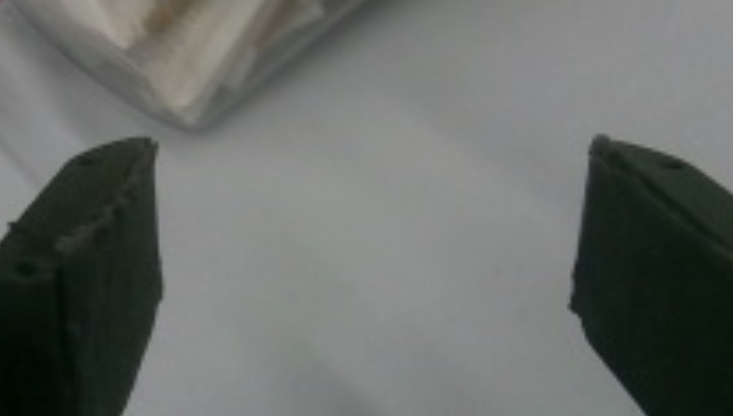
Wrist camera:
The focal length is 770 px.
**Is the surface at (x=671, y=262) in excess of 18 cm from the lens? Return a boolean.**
false

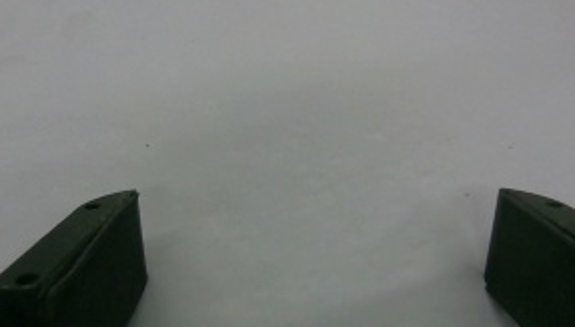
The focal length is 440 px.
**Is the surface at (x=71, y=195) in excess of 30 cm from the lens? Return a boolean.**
false

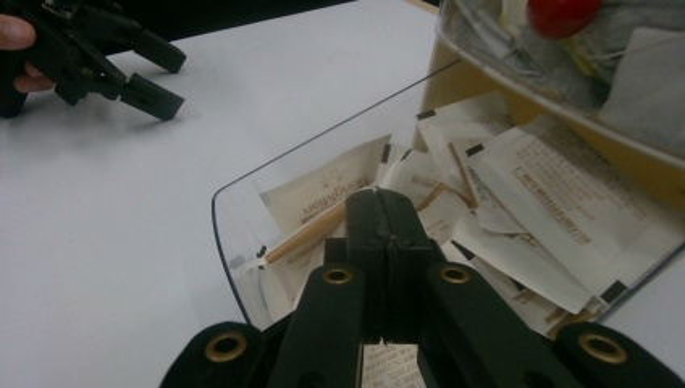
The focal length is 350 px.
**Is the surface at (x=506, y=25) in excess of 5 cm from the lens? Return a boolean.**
true

